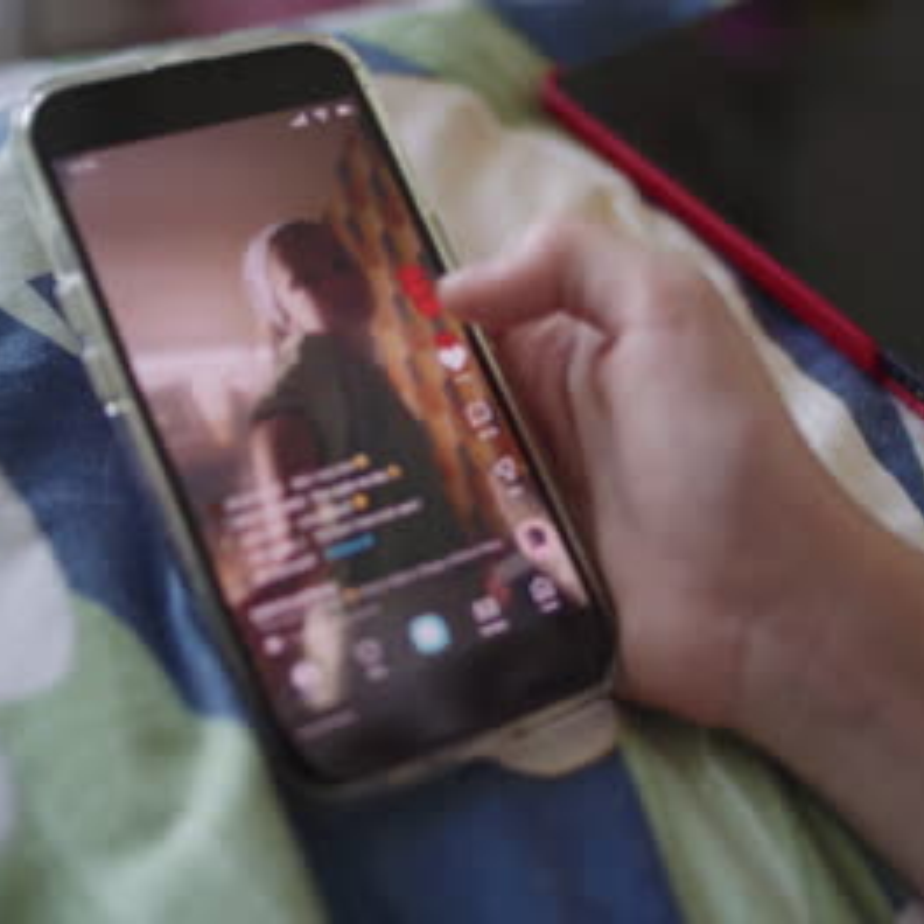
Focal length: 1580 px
From where the picture was taken, the smartphone is about 11.2 inches away.
From where the picture was taken, the phone case located at (117, 390) is about 10.8 inches away.
Looking through the camera, pixel (75, 544) is about 10.7 inches away.
The distance from the camera to pixel (138, 327) is 11.0 inches.
The real-world distance between pixel (208, 666) and the phone case located at (117, 390) is approximately 2.0 inches.
The range from the camera to pixel (743, 761) is 10.9 inches.
The camera's distance to pixel (208, 666) comes out to 10.5 inches.
